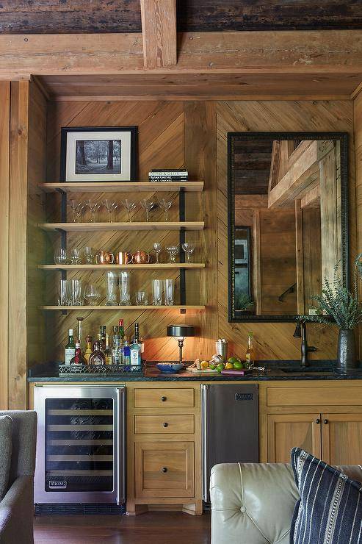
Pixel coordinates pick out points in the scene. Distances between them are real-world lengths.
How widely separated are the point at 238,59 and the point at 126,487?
300cm

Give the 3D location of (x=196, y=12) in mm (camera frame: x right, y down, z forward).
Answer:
(107, -1802, 3629)

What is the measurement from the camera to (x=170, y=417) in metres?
3.46

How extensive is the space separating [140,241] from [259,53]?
5.33 ft

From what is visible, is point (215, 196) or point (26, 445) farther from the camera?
point (215, 196)

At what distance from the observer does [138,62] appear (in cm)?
364

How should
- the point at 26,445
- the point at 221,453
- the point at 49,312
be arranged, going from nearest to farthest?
the point at 26,445 → the point at 221,453 → the point at 49,312

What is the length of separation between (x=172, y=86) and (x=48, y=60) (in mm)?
910

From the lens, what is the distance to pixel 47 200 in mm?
4152

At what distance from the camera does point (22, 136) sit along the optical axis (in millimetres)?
3668

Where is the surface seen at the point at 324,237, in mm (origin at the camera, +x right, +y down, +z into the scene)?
(1129, -268, 4090)

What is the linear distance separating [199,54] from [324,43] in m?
0.87

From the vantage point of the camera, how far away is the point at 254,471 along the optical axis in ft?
5.90

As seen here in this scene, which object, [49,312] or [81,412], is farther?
[49,312]

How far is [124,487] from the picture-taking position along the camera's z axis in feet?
11.1

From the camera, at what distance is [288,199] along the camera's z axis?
4.09 meters

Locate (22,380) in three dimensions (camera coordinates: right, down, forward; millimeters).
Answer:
(-1069, 730, 3514)

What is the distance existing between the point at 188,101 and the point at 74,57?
967 millimetres

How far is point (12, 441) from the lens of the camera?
2.26m

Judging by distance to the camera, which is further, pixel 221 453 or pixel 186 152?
pixel 186 152

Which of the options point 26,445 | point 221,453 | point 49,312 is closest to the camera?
point 26,445

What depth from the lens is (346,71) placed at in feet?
12.0

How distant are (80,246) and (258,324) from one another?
5.04 ft
